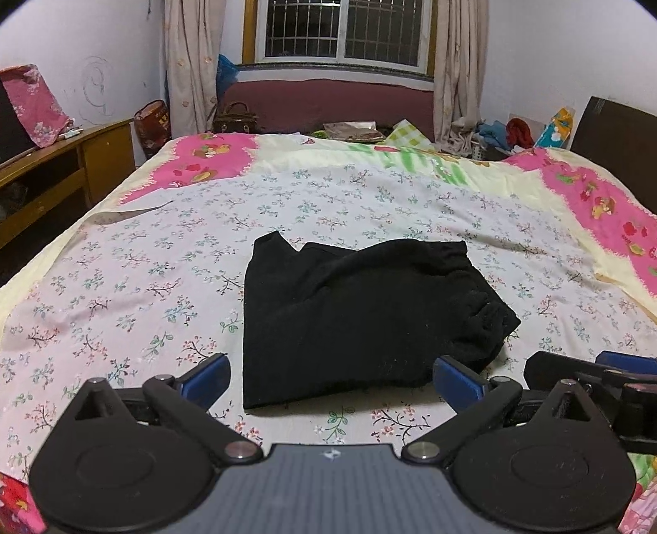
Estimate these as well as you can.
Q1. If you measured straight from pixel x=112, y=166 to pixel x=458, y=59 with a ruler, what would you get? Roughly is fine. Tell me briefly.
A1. About 88 inches, straight-line.

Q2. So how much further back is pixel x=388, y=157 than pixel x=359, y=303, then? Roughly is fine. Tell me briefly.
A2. Depth difference is 21 inches.

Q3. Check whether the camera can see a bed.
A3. Yes

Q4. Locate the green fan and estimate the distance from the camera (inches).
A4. I can't find the green fan in this picture.

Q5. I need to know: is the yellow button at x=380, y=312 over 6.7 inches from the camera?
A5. I can't find the yellow button in this picture.

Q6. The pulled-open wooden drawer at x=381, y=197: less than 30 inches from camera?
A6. The camera can't see the pulled-open wooden drawer from here.

